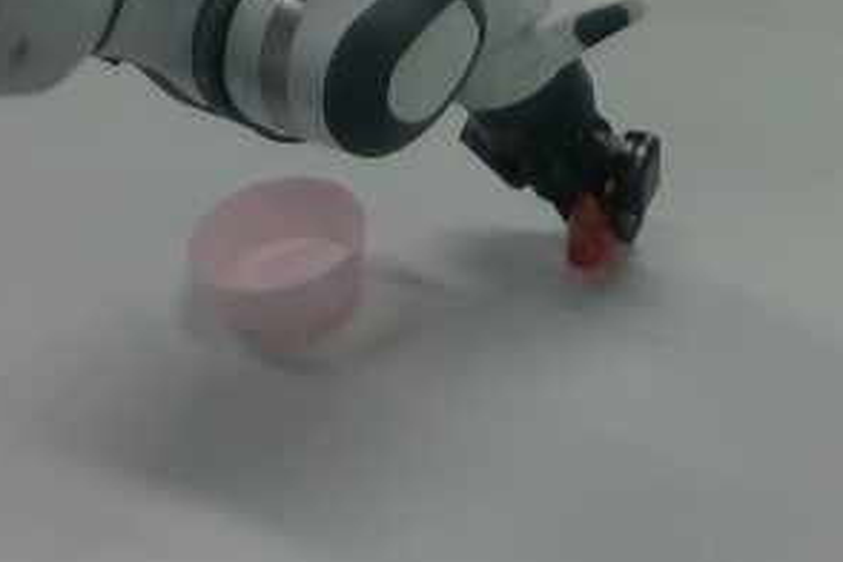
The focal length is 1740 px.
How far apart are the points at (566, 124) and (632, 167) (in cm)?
4.9
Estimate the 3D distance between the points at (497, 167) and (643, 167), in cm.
12.0
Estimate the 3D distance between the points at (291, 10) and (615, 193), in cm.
29.7
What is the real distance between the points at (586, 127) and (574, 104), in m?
0.02
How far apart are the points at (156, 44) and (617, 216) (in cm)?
33.6
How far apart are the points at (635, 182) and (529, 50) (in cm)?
13.0
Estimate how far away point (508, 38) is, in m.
0.95
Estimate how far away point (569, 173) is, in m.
1.06
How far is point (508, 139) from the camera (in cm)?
102.0
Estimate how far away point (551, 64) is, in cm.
97.7
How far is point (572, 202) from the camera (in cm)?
114.0
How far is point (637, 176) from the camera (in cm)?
103.7
